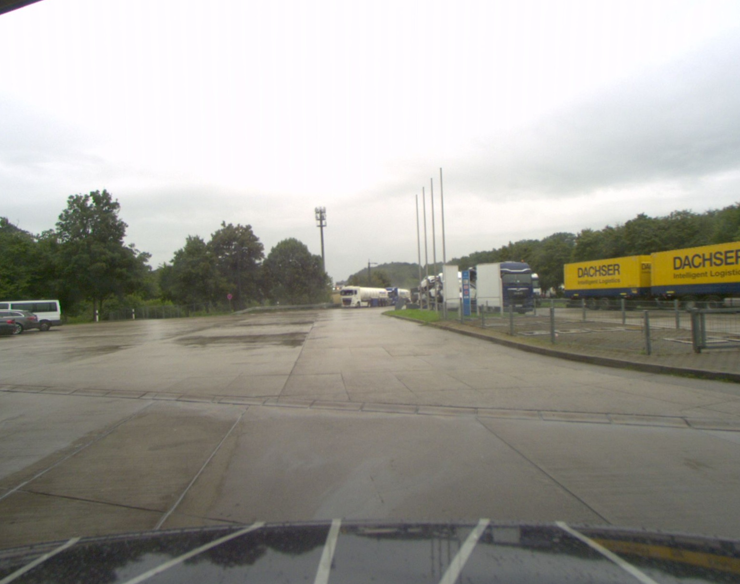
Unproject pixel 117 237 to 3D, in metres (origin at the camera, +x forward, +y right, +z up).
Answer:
(42.45, -25.71, 5.50)

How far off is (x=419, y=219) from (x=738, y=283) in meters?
20.5

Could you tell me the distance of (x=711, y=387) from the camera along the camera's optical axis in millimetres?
7492

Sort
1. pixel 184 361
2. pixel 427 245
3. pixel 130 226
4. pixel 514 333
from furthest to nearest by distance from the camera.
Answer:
pixel 130 226
pixel 427 245
pixel 514 333
pixel 184 361

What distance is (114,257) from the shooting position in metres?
39.9

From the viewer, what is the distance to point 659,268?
3048 cm

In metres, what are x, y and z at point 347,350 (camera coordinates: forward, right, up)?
(13.54, -0.76, -1.83)

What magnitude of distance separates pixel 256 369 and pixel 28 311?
2259 centimetres

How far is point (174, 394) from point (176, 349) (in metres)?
7.65

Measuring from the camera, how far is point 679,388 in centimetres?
772

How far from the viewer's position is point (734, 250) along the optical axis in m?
25.7

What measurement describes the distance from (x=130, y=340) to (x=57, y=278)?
28.9 m

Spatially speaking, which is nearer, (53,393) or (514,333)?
(53,393)

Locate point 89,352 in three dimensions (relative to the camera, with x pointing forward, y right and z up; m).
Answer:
(14.46, -9.81, -2.11)

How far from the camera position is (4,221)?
6997cm

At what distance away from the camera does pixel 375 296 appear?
7511 cm

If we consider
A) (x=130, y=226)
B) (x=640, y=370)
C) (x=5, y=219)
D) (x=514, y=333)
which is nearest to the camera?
(x=640, y=370)

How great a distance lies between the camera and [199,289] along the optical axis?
5458 centimetres

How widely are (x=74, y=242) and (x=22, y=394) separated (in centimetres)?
3678

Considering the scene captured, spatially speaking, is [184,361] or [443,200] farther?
[443,200]

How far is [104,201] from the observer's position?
4274cm

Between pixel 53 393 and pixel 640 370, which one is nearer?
pixel 53 393

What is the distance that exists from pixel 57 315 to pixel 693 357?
32.2 m
